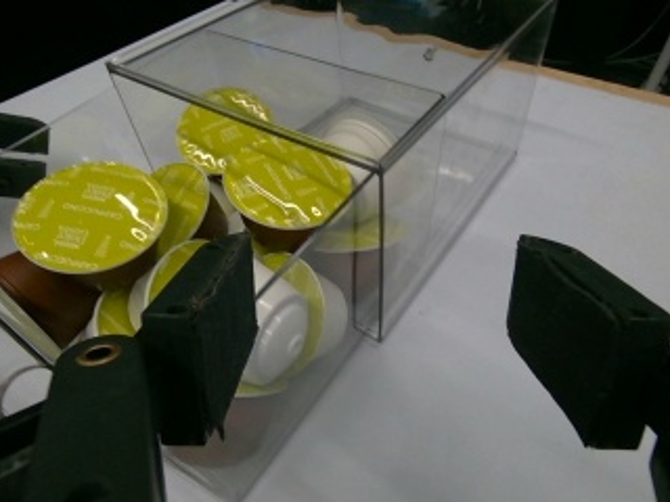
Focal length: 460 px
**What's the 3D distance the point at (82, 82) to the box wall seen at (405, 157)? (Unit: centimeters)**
41.3 centimeters

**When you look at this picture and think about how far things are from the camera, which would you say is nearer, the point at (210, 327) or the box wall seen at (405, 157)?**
The point at (210, 327)

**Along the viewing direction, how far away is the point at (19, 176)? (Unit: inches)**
7.9 inches

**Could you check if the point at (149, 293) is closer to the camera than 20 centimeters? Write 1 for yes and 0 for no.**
1

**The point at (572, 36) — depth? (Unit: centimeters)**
149.8 centimeters

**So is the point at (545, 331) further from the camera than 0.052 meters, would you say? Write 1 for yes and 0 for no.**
1

